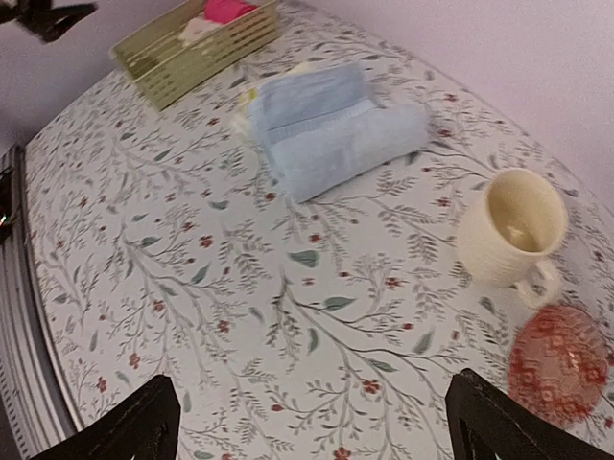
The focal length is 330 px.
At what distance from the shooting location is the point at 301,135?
358mm

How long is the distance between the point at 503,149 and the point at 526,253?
0.20 metres

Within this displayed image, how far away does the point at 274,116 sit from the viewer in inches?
14.82

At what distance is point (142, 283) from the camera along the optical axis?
0.36 meters

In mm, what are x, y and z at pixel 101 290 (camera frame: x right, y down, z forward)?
(-274, 84, 367)

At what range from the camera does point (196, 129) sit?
46.1 cm

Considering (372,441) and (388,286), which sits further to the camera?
(388,286)

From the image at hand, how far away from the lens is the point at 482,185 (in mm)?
356

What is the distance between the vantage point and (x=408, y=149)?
369 mm

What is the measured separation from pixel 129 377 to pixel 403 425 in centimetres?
30.2

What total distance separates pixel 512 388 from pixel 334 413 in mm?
173

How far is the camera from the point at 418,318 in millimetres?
304

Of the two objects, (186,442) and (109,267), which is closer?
(186,442)

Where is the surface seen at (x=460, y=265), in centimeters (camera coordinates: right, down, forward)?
(16.1, 4.1, 32.0)

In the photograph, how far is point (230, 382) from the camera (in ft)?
0.99

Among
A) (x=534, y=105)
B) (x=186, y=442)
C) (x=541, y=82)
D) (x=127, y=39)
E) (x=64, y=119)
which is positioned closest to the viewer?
(x=186, y=442)

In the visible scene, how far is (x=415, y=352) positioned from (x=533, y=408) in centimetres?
13.9

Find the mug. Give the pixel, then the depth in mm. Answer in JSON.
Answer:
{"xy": [508, 225], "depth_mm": 306}
